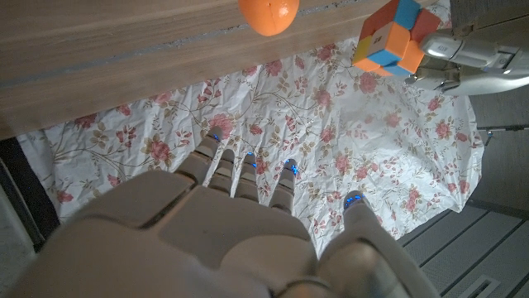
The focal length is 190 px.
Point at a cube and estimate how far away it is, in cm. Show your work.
Location: (390, 40)
Opposite edges: (372, 38), (405, 50)
Apparent span = √((405 − 372)² + (50 − 38)²) = 35 px
Physical span ≈ 3.3 cm
Depth = focal length × physical span ÷ apparent span = 190 × 3.3 ÷ 35 = 17.9 cm
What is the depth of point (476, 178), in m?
0.916
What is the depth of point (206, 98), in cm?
58.4
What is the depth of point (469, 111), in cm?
86.2
